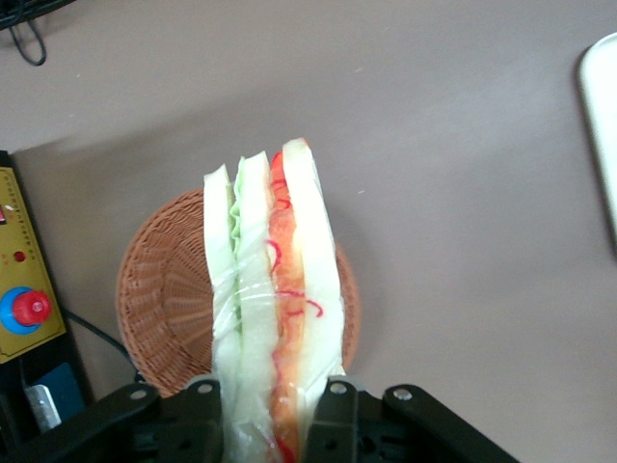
depth of pixel x=204, y=322 -> It's about 19.1 in away.
At what distance from the camera does pixel x=10, y=306 appear? -> It's about 17.0 in away.
Which of pixel x=229, y=307 and pixel x=475, y=96 is at the front, depth-wise? -> That's pixel x=229, y=307.
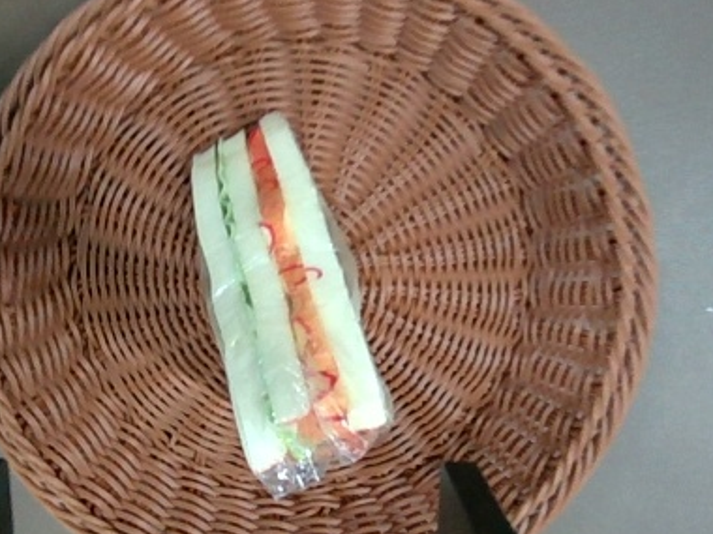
depth of pixel x=323, y=165 -> It's about 13.0 in away.
At what distance from the camera does pixel x=426, y=506 appear? -> It's about 13.6 in away.
Which of pixel x=66, y=491 and pixel x=244, y=351 is at the front, depth-wise? -> That's pixel x=244, y=351.
